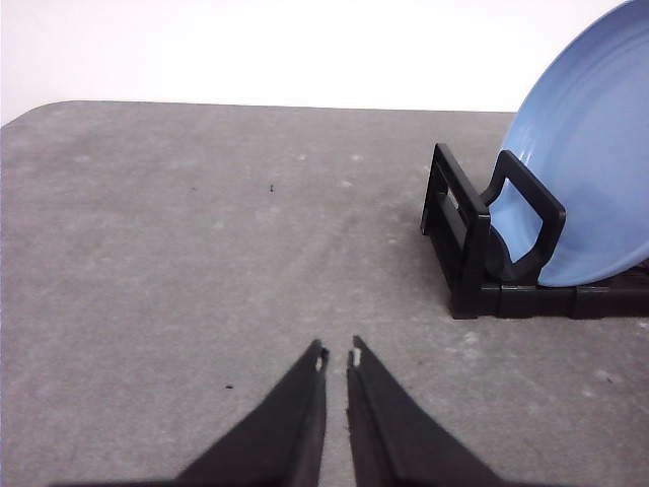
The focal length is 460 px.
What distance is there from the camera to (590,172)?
1.087 feet

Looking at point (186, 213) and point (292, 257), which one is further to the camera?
point (186, 213)

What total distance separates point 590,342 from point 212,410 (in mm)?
235

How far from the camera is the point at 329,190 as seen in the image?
46.8cm

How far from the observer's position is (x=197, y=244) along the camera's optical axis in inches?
14.74

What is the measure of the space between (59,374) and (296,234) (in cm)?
19.7

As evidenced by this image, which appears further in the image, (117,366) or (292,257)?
(292,257)

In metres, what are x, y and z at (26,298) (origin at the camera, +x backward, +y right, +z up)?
(-0.310, -0.208, -0.037)

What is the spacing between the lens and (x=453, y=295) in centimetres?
31.3

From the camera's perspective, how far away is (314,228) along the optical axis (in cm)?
40.1

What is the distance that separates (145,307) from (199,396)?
8.8 cm

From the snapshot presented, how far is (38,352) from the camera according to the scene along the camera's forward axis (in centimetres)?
27.1

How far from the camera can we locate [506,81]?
696mm

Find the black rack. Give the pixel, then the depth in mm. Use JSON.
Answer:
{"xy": [478, 263], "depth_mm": 290}

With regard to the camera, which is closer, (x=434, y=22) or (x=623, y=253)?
(x=623, y=253)

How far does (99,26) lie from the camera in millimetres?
642

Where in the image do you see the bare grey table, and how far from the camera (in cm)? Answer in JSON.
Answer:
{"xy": [203, 253], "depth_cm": 36.3}

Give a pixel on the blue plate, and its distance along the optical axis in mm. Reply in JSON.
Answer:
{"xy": [597, 153], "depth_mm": 330}

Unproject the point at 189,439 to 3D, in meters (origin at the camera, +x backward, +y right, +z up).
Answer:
(-0.226, -0.072, -0.096)

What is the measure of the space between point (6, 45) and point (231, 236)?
0.540 meters
